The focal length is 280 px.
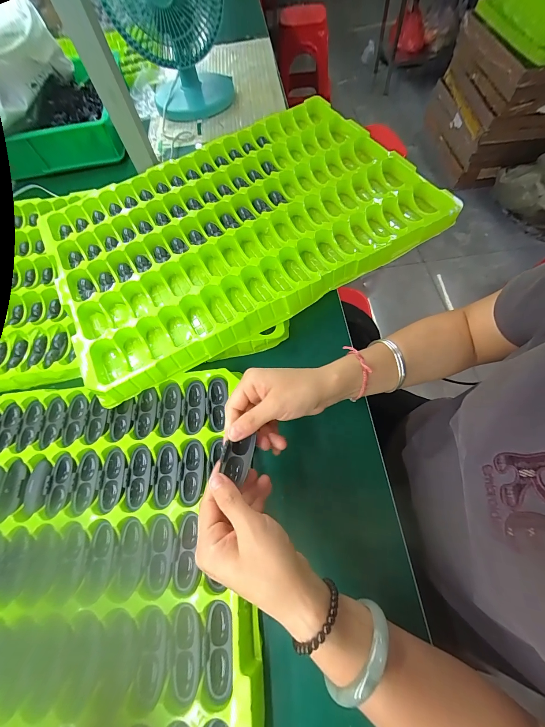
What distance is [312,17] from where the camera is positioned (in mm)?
1537

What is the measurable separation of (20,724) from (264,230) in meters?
0.59

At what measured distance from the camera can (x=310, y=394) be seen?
270 millimetres

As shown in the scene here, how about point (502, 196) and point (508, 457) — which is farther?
point (502, 196)

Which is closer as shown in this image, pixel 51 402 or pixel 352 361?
pixel 352 361

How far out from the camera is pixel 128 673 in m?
0.25

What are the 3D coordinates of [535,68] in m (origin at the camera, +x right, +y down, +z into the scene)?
(0.959, -1.077, 1.034)

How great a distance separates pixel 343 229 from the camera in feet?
1.41

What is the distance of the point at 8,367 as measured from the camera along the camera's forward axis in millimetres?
411

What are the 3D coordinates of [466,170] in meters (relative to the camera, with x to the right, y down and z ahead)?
(0.958, -0.954, 1.399)

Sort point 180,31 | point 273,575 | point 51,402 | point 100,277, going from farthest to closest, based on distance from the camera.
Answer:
point 180,31, point 100,277, point 51,402, point 273,575

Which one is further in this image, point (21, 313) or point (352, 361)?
point (21, 313)

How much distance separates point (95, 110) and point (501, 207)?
1658 mm

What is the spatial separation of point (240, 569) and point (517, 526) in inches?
7.43

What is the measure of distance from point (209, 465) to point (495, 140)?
1747 millimetres

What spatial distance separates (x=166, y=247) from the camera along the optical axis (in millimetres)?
457

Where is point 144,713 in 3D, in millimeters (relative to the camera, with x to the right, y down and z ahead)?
(-107, 291, 236)

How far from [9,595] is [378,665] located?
34.9cm

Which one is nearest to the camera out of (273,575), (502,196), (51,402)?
(273,575)

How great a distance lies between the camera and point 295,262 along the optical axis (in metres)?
0.42

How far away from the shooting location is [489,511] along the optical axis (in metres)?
0.20

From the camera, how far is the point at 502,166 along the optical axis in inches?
53.29

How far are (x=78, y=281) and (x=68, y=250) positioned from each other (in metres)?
0.08
